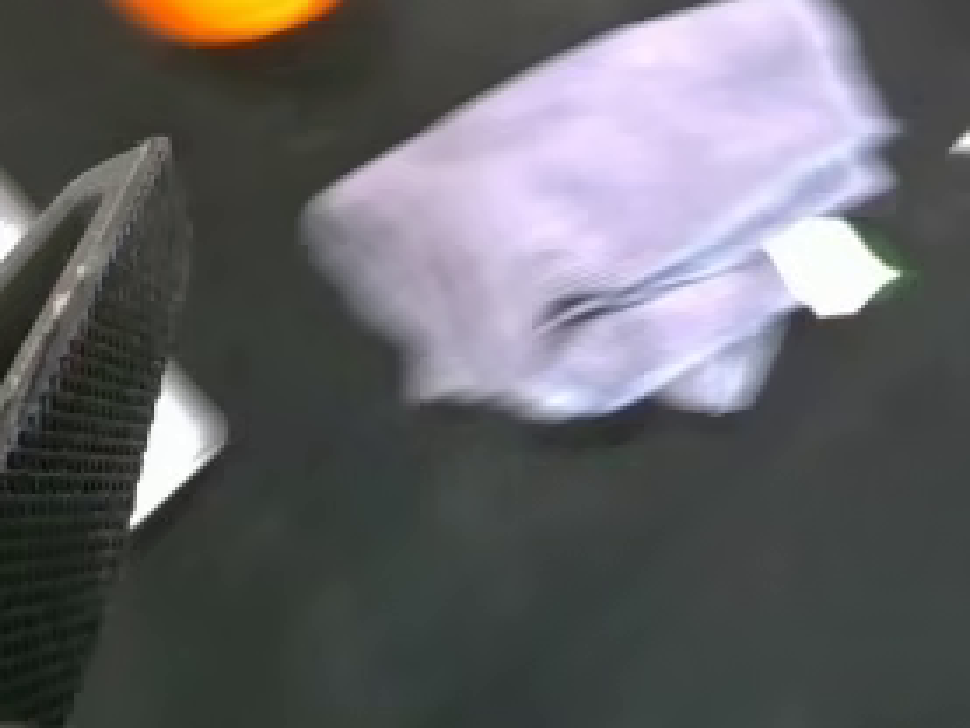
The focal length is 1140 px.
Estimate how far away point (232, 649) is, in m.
0.278
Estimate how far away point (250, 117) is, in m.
0.335
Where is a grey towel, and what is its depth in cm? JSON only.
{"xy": [544, 236], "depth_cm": 31.9}
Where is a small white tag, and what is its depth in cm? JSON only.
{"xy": [824, 257], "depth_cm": 36.0}
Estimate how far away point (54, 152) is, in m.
0.312
